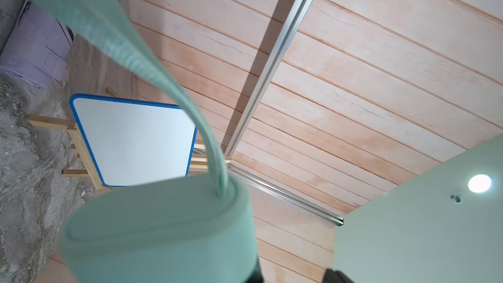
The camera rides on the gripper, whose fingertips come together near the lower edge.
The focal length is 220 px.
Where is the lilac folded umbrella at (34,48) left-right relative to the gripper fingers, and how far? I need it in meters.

left: 0.262

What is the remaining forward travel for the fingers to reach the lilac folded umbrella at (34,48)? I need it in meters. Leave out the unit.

0.274

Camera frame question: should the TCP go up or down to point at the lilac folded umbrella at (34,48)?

up

